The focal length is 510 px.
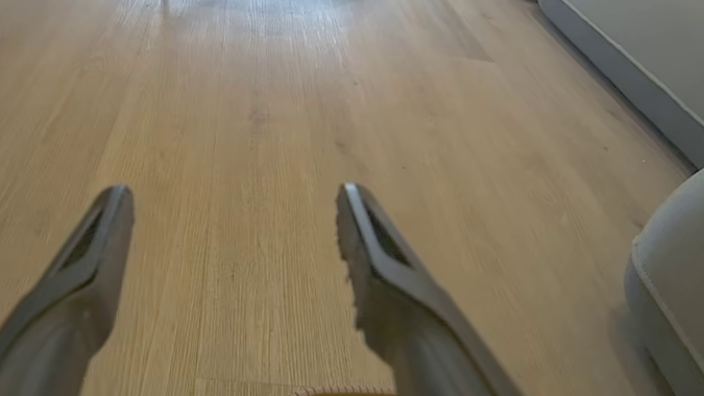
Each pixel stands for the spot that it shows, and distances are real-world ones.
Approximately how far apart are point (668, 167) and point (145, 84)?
3.601 feet

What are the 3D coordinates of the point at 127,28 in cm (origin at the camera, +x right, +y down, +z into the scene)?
(-51.1, -38.8, 106.3)

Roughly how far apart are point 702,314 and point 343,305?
40.3 cm

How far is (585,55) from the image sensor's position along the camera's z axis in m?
1.53

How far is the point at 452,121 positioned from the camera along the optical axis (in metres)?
1.12

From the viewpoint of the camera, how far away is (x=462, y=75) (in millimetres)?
1273

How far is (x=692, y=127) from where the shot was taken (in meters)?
1.17

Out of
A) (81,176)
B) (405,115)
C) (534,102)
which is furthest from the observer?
(534,102)

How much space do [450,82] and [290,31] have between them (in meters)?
0.40

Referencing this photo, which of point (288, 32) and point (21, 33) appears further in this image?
point (288, 32)

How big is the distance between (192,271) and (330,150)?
367 mm

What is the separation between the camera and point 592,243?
0.95 metres

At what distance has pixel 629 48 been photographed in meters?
1.30

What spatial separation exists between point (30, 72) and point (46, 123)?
0.17 meters

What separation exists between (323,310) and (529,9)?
54.57 inches

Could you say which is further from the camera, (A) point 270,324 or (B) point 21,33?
(B) point 21,33

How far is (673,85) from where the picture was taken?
3.923ft

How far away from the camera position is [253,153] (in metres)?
0.88

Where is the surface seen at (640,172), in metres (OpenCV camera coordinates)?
(0.575, -0.057, 1.155)

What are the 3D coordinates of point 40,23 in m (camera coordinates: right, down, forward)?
(-0.690, -0.385, 0.988)

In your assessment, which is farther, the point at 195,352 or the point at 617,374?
the point at 617,374

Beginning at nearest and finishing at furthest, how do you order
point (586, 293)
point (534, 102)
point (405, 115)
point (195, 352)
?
1. point (195, 352)
2. point (586, 293)
3. point (405, 115)
4. point (534, 102)

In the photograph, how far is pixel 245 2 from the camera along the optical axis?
4.240 ft
